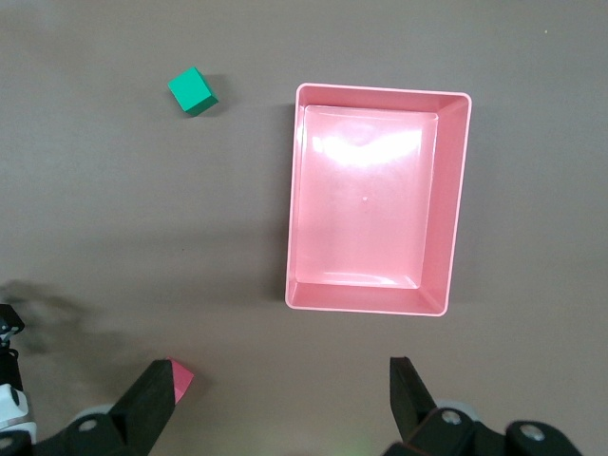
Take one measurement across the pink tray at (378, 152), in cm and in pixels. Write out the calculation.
True size ≈ 32.5 cm
Edges: (370, 311), (384, 89)
Apparent size = √((384 − 370)² + (311 − 89)²) = 222 px
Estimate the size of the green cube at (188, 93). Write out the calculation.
True size ≈ 5.3 cm
Edges: (177, 101), (207, 83)
Apparent size = √((207 − 177)² + (101 − 83)²) = 35 px
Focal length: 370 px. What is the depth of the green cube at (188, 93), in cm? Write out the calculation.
Distance from the camera = focal length × true size / apparent size = 370 × 5.3 / 35 = 56.0 cm
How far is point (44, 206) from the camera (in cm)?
62.6
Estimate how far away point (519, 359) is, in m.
0.666
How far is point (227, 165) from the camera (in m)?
0.613
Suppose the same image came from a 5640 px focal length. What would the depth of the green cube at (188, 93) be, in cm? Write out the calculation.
Distance from the camera = focal length × true size / apparent size = 5640 × 5.3 / 35 = 854.1 cm
